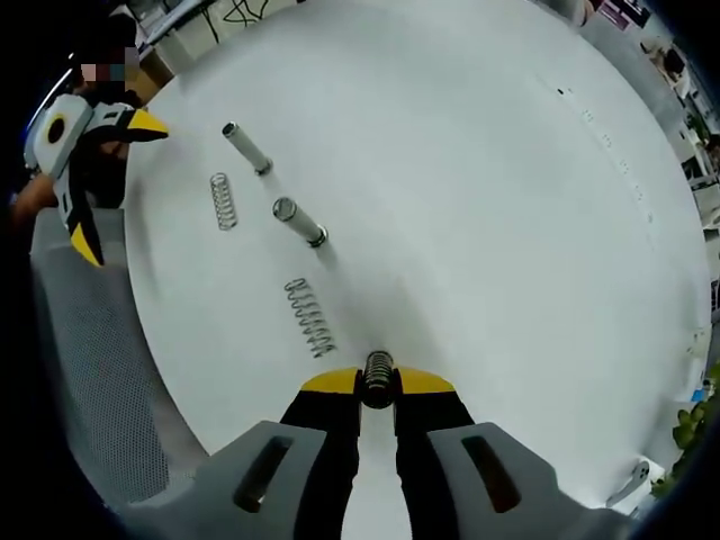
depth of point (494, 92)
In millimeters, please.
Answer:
173mm
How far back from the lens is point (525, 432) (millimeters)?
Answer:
127mm
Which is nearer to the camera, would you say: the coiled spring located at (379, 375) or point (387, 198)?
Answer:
The coiled spring located at (379, 375)
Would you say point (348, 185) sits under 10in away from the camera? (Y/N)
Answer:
Y
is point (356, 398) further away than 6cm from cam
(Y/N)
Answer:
Y
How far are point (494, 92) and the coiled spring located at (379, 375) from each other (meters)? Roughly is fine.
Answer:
0.27m
